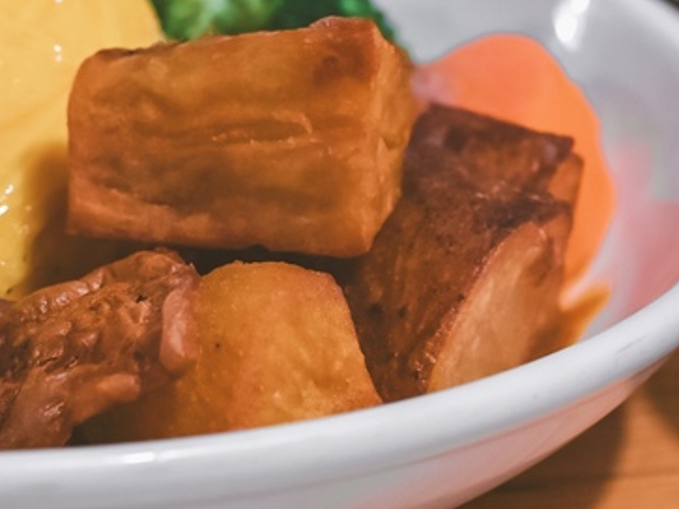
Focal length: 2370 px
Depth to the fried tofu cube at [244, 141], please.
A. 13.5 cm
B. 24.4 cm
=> B. 24.4 cm
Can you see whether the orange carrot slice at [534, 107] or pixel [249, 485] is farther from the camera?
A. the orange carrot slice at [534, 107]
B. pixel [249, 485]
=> A. the orange carrot slice at [534, 107]
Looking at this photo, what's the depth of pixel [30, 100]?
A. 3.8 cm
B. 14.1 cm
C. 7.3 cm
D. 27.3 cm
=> D. 27.3 cm
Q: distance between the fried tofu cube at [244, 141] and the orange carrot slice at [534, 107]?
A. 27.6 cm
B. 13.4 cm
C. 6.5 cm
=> C. 6.5 cm
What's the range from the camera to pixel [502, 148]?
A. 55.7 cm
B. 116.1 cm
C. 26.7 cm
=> C. 26.7 cm
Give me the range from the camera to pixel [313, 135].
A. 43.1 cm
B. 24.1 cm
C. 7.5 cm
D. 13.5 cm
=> B. 24.1 cm
